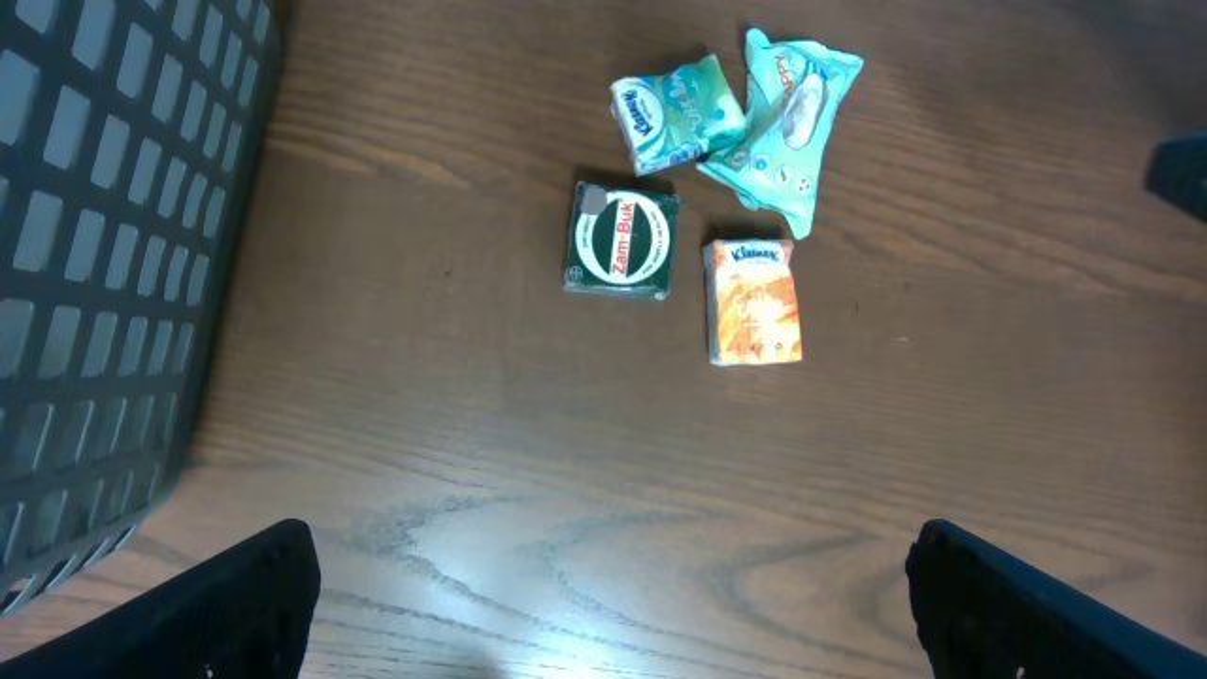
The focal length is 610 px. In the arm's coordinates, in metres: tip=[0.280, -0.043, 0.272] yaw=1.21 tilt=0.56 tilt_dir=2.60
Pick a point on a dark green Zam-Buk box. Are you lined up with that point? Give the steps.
Dark green Zam-Buk box: at (627, 217)
Going straight down, the gripper lands at: (553, 439)
Gap right in the picture ≈ 0.040 m
Gap up in the picture ≈ 0.131 m
Picture right, in the arm's axes = (cos(yaw), sin(yaw)) = (cos(1.21), sin(1.21)) = (0.353, 0.936)
Picture up, in the arm's axes = (-sin(yaw), cos(yaw)) = (-0.936, 0.353)
Move = gap right × picture right + gap up × picture up = 0.040 × (0.353, 0.936) + 0.131 × (-0.936, 0.353) = (-0.108, 0.084) m
Target = tip + move = (0.280, -0.043) + (-0.108, 0.084) = (0.172, 0.041) m
Distance to move = √((-0.108)² + 0.084²) = 0.137 m
Lined up (within 0.02 m)? 0.137 ≥ 0.02, so no
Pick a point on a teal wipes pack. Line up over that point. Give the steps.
Teal wipes pack: at (802, 74)
Going straight down, the gripper lands at: (553, 439)
Gap right in the picture ≈ 0.142 m
Gap up in the picture ≈ 0.217 m
Picture right, in the arm's axes = (cos(yaw), sin(yaw)) = (cos(1.21), sin(1.21)) = (0.353, 0.936)
Picture up, in the arm's axes = (-sin(yaw), cos(yaw)) = (-0.936, 0.353)
Move = gap right × picture right + gap up × picture up = 0.142 × (0.353, 0.936) + 0.217 × (-0.936, 0.353) = (-0.153, 0.210) m
Target = tip + move = (0.280, -0.043) + (-0.153, 0.210) = (0.127, 0.167) m
Distance to move = √((-0.153)² + 0.210²) = 0.260 m
Lined up to begin with (within 0.02 m)? 0.260 ≥ 0.02, so no
